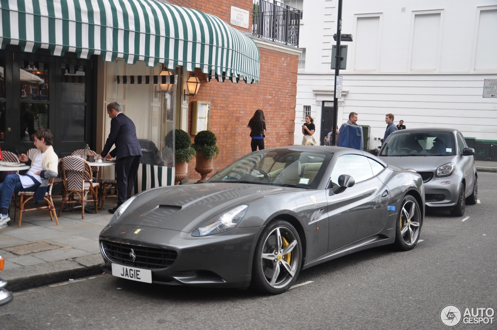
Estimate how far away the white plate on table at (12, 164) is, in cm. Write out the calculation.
Edge pixels: (0, 162), (24, 165)
Actual size ~ 37.2 cm
Size in the image = sqrt((24 - 0)**2 + (165 - 162)**2) = 24 px
Focal length ~ 520 px
Distance = focal length * actual size / size in the image = 520 * 37.2 / 24 = 806.0 cm
